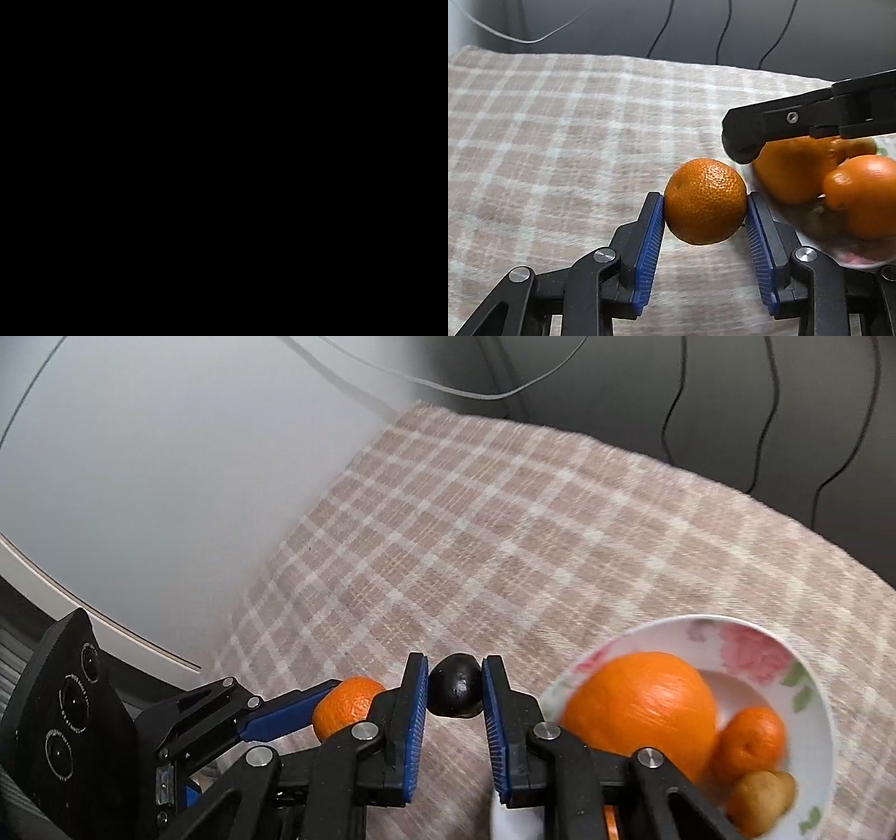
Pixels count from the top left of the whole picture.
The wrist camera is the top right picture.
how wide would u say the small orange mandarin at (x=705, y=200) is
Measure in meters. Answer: 0.033 meters
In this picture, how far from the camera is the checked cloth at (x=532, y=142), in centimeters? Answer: 21.9 centimeters
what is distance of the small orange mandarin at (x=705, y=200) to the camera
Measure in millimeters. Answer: 106 millimeters
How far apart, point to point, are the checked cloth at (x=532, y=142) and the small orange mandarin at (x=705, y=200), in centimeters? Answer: 18.8 centimeters
